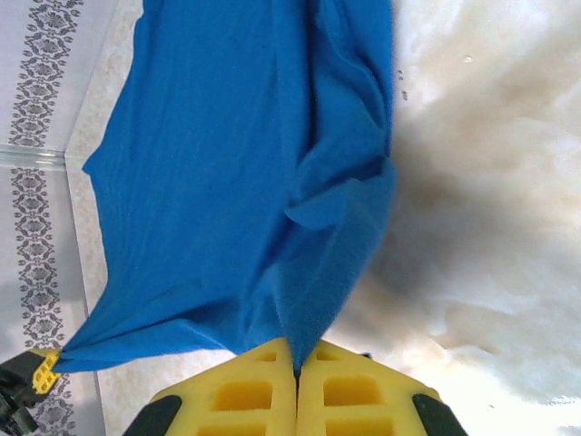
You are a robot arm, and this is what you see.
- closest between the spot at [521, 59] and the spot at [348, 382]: spot at [348, 382]
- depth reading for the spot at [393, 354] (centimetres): 23.2
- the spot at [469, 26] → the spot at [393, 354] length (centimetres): 20.1
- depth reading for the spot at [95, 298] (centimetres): 71.2
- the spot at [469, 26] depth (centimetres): 19.5
